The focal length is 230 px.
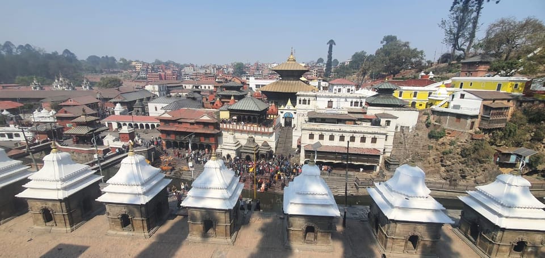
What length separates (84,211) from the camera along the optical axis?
1330 centimetres

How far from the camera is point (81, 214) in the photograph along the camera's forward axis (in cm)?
1295

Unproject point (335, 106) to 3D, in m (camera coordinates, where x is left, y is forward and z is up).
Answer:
(-9.72, 34.94, 3.52)

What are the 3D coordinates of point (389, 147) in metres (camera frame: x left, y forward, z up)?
(-13.49, 26.08, -2.17)

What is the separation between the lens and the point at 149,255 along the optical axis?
35.3 feet

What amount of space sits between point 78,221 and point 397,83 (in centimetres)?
4524

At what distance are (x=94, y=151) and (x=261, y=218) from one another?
25.1 metres

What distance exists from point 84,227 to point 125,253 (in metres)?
4.05

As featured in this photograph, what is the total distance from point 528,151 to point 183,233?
3333 cm

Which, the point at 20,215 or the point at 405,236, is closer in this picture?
the point at 405,236

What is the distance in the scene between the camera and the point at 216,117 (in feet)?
105

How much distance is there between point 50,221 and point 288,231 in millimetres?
13256

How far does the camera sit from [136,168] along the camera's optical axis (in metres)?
11.8

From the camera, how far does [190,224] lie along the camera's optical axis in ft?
38.2

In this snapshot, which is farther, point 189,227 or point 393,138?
point 393,138

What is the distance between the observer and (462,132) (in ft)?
89.5

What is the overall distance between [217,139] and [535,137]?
37.5 metres

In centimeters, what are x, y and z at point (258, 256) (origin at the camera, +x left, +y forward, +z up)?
(67, 1087, -613)

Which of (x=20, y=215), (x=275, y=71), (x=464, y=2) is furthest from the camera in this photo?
(x=464, y=2)

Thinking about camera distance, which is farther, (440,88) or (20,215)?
(440,88)

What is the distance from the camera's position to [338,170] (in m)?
25.6

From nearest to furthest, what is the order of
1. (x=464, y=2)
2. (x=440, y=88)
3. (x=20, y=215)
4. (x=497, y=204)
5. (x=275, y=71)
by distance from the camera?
(x=497, y=204)
(x=20, y=215)
(x=440, y=88)
(x=275, y=71)
(x=464, y=2)

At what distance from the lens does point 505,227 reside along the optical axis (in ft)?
32.7
